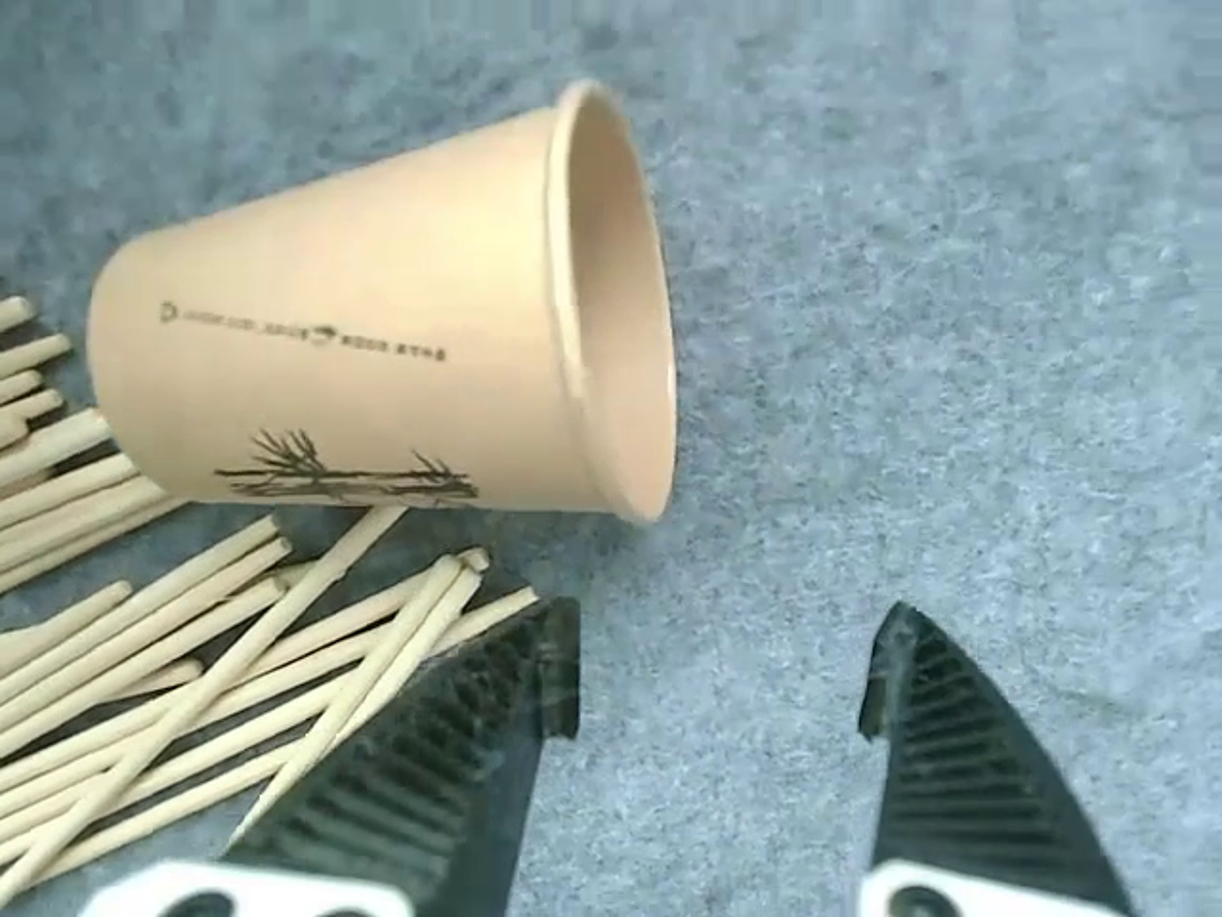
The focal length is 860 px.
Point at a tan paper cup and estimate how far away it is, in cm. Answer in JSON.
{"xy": [430, 325], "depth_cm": 12.2}
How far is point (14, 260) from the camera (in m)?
0.189
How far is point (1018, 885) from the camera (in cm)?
7.6
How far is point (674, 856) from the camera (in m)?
0.218
